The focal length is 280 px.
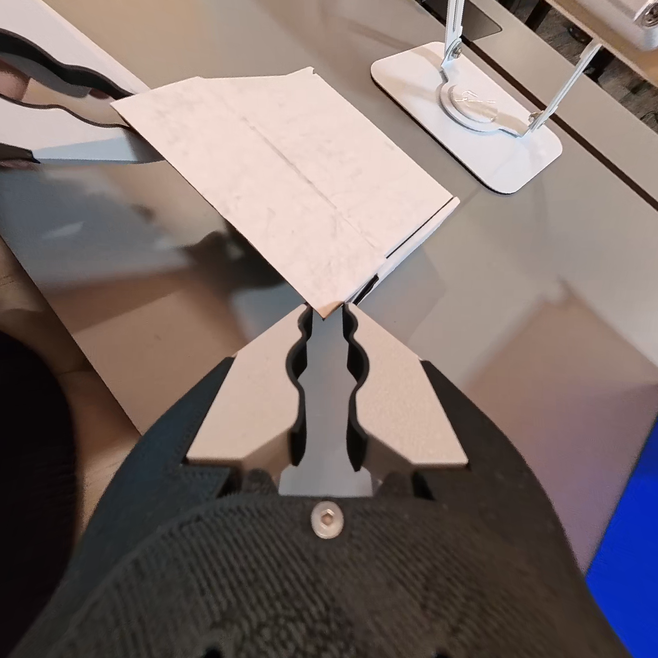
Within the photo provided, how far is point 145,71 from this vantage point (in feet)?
0.831

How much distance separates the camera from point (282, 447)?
0.068 m

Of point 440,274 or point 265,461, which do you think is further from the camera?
point 440,274

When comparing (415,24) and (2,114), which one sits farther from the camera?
(415,24)

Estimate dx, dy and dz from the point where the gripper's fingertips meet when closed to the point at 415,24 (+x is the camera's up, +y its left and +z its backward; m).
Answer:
(0.412, -0.122, -0.234)

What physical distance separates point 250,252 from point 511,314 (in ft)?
0.759

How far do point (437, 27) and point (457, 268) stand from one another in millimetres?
407

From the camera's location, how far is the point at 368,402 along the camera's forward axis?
7.8 cm

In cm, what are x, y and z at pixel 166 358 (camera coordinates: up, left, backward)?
(-1.9, 10.4, -17.6)

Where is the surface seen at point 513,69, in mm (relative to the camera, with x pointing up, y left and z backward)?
(377, -268, -401)

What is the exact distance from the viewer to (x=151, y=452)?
0.213 feet

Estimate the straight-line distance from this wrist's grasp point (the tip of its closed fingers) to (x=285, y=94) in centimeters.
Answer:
14.1

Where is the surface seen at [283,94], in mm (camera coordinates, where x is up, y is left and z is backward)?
(150, 29, -177)

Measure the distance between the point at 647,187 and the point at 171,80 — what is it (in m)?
0.582

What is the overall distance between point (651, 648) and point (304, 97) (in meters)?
0.361

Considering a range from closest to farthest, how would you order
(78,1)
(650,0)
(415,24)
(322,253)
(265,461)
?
1. (265,461)
2. (322,253)
3. (650,0)
4. (78,1)
5. (415,24)

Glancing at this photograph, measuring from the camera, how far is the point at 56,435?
20.1 centimetres

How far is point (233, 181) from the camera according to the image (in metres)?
0.141

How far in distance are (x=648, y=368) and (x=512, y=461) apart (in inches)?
12.65

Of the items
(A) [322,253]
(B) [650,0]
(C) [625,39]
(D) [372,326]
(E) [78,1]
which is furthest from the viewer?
(E) [78,1]

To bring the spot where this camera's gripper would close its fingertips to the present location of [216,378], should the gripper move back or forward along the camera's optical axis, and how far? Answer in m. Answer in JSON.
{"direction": "back", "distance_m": 0.067}

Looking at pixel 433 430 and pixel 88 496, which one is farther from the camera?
pixel 88 496

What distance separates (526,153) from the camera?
1.081 feet

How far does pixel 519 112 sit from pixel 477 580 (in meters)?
0.501

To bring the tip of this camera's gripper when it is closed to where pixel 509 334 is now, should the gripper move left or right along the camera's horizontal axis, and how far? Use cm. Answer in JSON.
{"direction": "right", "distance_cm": 15.6}

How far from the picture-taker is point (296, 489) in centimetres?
16.6

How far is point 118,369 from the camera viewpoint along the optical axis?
168mm
